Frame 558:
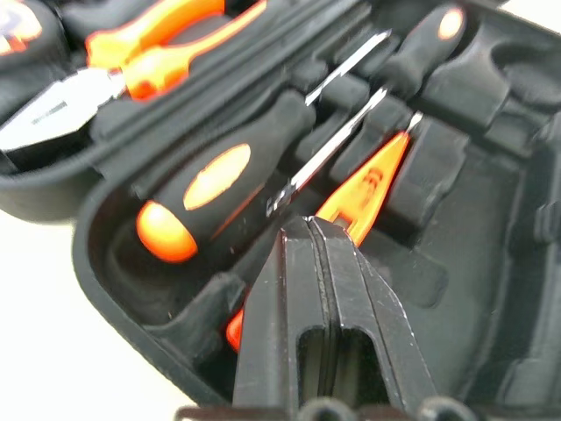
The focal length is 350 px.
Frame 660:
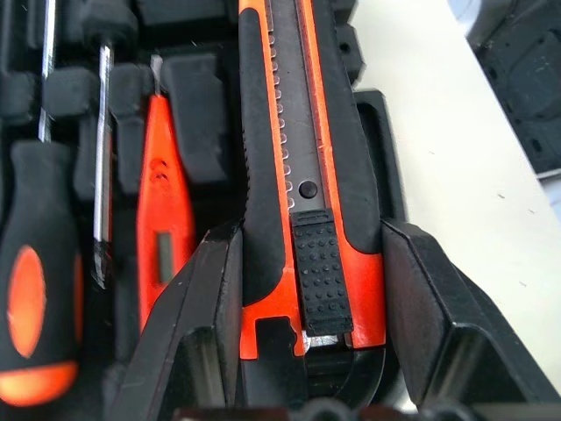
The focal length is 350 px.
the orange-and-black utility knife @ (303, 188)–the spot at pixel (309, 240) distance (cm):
1.6
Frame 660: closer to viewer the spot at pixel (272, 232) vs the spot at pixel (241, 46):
spot at pixel (272, 232)
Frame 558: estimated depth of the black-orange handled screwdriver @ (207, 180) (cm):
11.0
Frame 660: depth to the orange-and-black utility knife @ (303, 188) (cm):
10.2
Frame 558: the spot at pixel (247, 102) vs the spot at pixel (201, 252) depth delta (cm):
2.2
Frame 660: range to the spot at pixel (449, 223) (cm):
13.5
